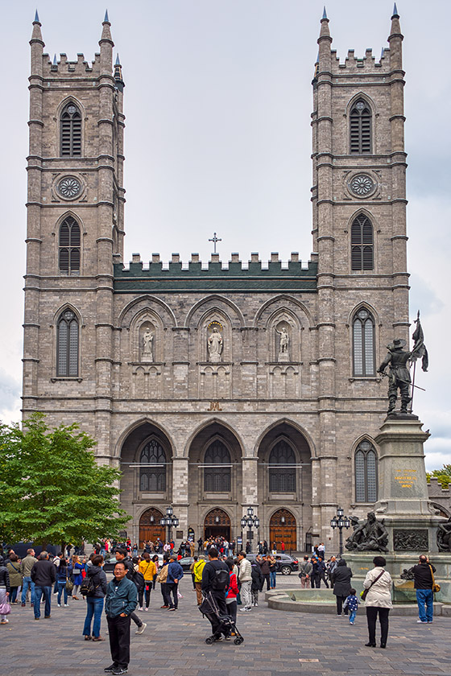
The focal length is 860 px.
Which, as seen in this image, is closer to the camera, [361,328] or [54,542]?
[54,542]

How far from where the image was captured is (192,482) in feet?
173

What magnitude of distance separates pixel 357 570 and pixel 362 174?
37.5 metres

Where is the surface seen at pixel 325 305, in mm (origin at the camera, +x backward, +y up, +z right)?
(-51219, 1948, 5990)

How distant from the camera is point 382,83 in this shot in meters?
54.9

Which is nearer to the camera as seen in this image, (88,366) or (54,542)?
(54,542)

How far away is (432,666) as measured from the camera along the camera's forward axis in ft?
39.5

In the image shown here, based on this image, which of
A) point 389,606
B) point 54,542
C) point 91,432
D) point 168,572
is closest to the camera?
point 389,606

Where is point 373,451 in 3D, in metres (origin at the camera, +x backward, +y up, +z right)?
(-49.94, -6.59, 8.61)

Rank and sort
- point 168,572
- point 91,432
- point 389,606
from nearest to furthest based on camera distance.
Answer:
point 389,606 → point 168,572 → point 91,432

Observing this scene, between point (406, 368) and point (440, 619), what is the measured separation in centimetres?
687

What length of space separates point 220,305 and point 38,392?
480 inches

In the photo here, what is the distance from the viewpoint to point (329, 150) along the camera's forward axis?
177ft

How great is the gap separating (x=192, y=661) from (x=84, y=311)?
135 feet

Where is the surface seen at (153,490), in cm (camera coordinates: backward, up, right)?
(-5284, -941, -444)

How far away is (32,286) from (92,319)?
4.16 m

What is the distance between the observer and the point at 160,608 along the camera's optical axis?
22234 millimetres

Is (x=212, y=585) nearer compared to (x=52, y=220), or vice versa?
(x=212, y=585)

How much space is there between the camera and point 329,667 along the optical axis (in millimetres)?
12023

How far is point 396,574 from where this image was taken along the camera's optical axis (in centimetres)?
1980

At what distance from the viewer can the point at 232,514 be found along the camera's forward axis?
173ft

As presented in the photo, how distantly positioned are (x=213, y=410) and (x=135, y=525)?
875 centimetres

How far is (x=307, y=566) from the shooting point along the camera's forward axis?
2827 centimetres
